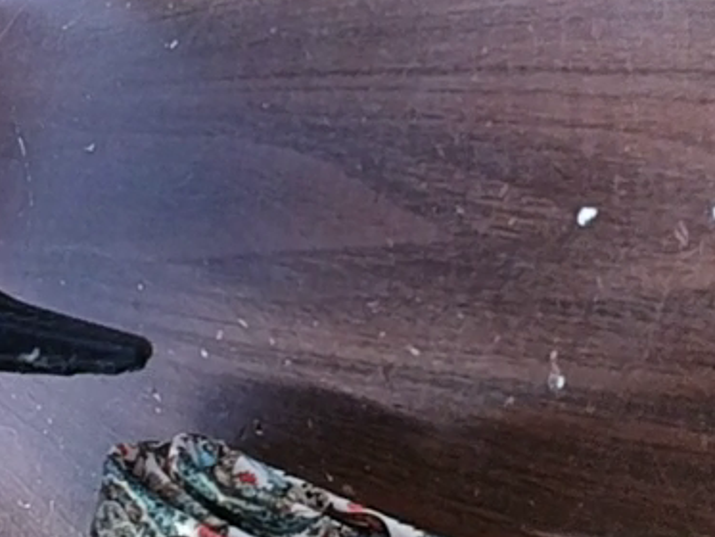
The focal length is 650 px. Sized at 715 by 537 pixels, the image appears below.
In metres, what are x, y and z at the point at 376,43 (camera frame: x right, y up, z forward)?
(0.005, 0.046, 0.129)

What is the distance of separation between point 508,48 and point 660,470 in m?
0.075

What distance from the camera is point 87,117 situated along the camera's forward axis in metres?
0.201

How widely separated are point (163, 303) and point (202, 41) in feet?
0.236

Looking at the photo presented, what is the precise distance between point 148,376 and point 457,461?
0.089m

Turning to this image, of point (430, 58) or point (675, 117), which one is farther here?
point (430, 58)

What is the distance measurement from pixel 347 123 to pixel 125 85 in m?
0.095

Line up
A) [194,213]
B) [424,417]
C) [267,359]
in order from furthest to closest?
[194,213]
[267,359]
[424,417]

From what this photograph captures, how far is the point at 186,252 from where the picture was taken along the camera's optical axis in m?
0.158

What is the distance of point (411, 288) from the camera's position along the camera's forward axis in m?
0.117

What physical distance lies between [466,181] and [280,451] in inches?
2.58

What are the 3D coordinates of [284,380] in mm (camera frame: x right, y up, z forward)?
(-15, -23, 133)

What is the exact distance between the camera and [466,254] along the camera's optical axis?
0.366ft

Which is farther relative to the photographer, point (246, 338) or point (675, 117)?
point (246, 338)

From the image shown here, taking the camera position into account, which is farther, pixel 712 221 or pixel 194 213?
pixel 194 213

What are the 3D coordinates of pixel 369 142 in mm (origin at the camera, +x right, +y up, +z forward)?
(2, 25, 127)

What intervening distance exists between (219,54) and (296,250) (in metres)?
0.062

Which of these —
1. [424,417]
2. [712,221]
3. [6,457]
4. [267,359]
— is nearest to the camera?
[712,221]

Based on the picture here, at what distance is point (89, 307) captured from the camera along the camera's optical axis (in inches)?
7.20

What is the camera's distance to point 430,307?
11.5cm

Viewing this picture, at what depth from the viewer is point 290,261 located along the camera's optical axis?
13.6cm

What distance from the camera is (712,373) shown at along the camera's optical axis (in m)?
0.084

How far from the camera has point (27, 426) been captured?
0.656ft
